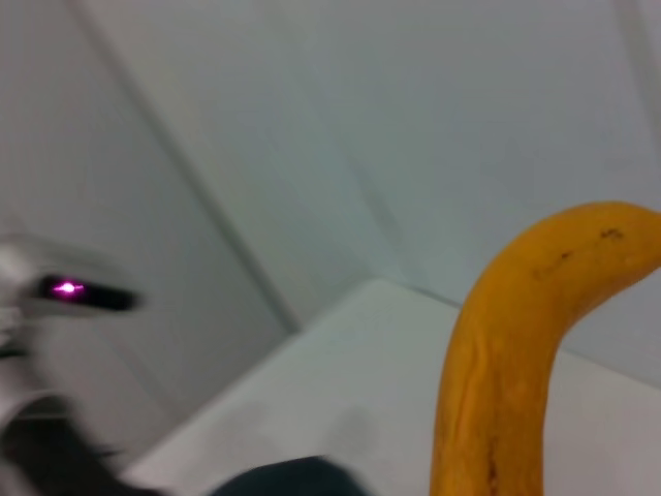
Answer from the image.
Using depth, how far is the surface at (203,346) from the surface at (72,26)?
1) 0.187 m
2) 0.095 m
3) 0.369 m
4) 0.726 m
4)
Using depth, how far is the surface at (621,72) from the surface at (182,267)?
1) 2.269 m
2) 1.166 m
2)
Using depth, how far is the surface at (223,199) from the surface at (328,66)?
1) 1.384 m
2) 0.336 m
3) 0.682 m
3)
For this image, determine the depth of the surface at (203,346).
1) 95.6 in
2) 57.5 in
2)
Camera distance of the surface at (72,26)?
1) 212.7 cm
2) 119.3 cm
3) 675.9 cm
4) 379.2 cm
2)
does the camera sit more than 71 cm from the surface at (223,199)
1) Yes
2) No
1)
